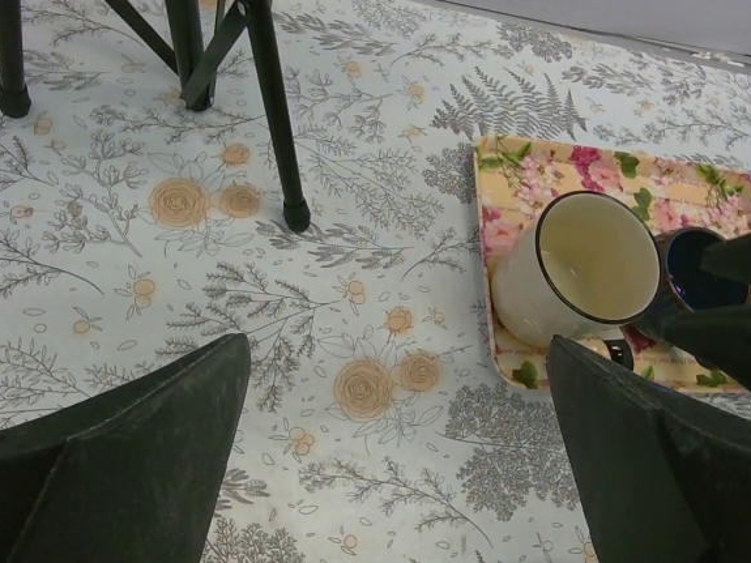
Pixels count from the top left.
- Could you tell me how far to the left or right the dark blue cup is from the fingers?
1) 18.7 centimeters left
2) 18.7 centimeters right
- 2
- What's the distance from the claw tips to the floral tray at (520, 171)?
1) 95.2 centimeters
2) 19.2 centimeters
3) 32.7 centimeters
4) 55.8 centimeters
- 3
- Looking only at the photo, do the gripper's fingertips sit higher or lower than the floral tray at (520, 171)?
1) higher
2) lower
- 2
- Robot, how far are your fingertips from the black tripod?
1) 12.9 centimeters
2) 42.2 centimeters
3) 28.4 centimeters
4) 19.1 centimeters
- 3
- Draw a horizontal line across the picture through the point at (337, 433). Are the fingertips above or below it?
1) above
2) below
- 1
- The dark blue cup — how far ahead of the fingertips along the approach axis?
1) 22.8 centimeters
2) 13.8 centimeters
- 2
